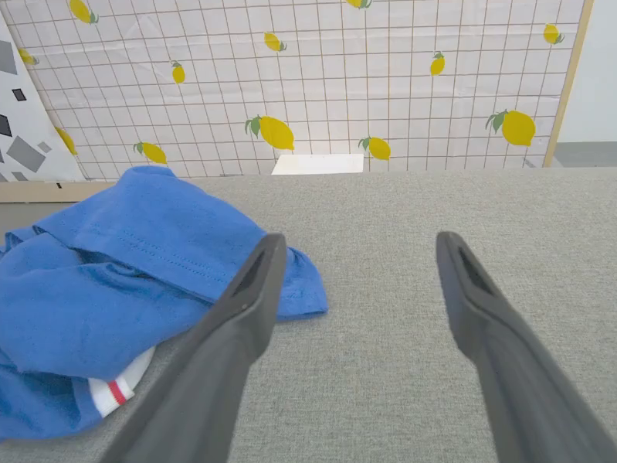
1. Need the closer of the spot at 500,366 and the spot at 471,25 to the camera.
The nearer one is the spot at 500,366.
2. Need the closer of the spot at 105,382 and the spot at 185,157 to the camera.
The nearer one is the spot at 105,382.
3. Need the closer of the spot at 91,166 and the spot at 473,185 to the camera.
The nearer one is the spot at 473,185.
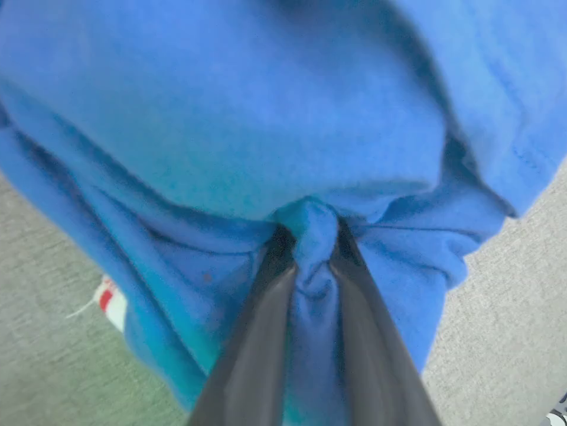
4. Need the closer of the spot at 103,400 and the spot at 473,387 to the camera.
The nearer one is the spot at 103,400.
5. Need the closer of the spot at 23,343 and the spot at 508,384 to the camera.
The nearer one is the spot at 23,343.
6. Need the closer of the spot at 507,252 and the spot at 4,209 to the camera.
The nearer one is the spot at 4,209.
